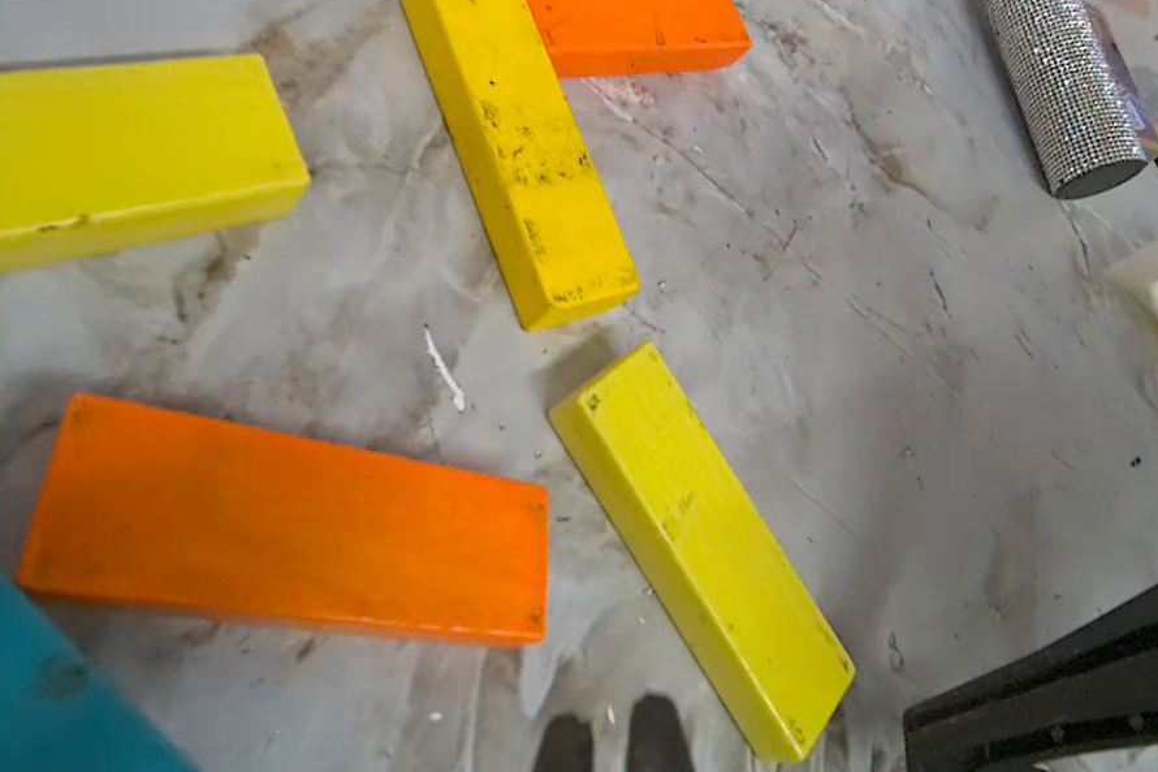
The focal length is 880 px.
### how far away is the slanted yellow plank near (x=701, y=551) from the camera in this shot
7.8 inches

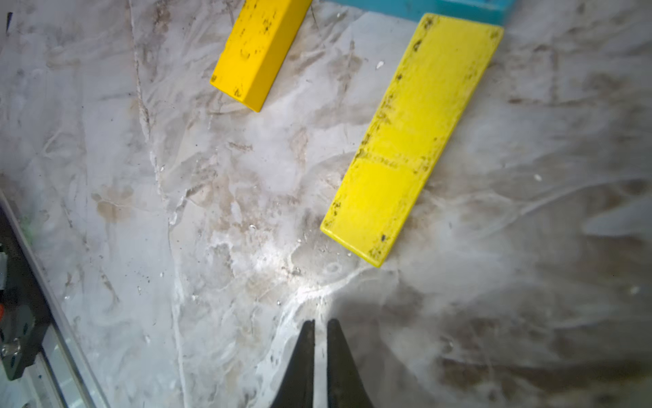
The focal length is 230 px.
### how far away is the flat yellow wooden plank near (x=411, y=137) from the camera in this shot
3.4 inches

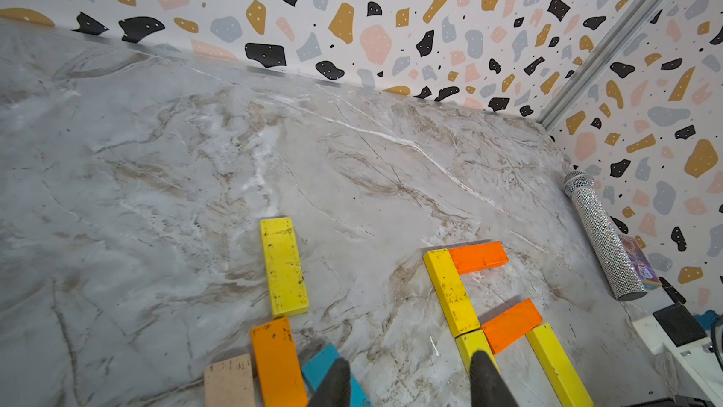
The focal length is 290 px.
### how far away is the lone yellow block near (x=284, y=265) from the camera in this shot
10.3 inches

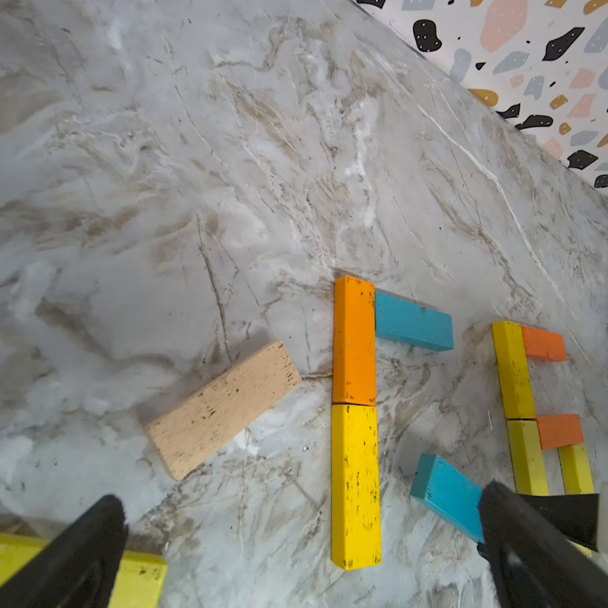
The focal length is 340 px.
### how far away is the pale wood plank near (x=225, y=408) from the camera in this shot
7.4 inches

